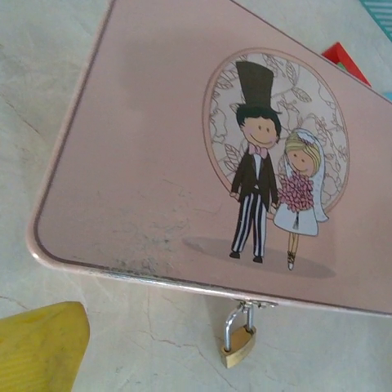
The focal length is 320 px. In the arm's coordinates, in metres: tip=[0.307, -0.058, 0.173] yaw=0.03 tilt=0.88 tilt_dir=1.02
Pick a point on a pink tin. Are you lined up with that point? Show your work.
Pink tin: at (152, 180)
Where the gripper would land, going straight down: (121, 295)
Gap right in the image ≈ -0.010 m, ignoring height (the point only appears right of the landing spot because of the viewpoint)
Gap up in the image ≈ 0.057 m
Image right, in the arm's axes = (cos(yaw), sin(yaw)) = (cos(0.03), sin(0.03)) = (1.000, 0.030)
Image up, in the arm's axes = (-sin(yaw), cos(yaw)) = (-0.030, 1.000)
Move = gap right · image right + gap up · image up = -0.010 · (1.000, 0.030) + 0.057 · (-0.030, 1.000) = (-0.012, 0.057) m
Goal = tip + move = (0.307, -0.058) + (-0.012, 0.057) = (0.295, -0.001) m
Distance to move = √((-0.012)² + 0.057²) = 0.058 m
Lined up (within 0.02 m)? 0.058 ≥ 0.02, so no
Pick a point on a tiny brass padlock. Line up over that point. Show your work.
Tiny brass padlock: at (238, 344)
Where the gripper would land, going straight down: (121, 295)
Gap right in the image ≈ 0.078 m
Gap up in the image ≈ -0.035 m
Image right, in the arm's axes = (cos(yaw), sin(yaw)) = (cos(0.03), sin(0.03)) = (1.000, 0.030)
Image up, in the arm's axes = (-sin(yaw), cos(yaw)) = (-0.030, 1.000)
Move = gap right · image right + gap up · image up = 0.078 · (1.000, 0.030) + (-0.035) · (-0.030, 1.000) = (0.079, -0.033) m
Goal = tip + move = (0.307, -0.058) + (0.079, -0.033) = (0.386, -0.091) m
Distance to move = √(0.079² + (-0.033)²) = 0.086 m
Lined up to begin with (within 0.02 m)? 0.086 ≥ 0.02, so no
